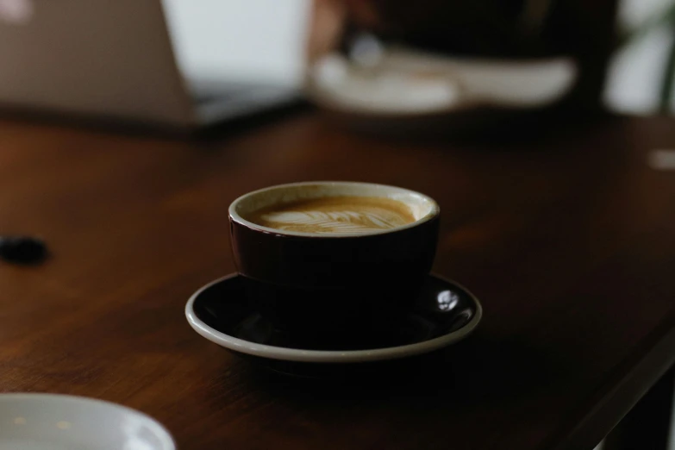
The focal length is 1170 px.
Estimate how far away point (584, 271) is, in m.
0.753
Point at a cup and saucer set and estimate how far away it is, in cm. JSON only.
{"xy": [333, 279], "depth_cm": 57.6}
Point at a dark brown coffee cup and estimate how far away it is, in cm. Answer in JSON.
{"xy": [333, 262], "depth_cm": 57.2}
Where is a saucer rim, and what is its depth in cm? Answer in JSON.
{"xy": [328, 355], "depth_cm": 54.7}
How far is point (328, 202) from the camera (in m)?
0.657
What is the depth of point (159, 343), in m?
0.639
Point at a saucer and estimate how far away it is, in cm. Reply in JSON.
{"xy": [278, 346], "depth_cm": 57.7}
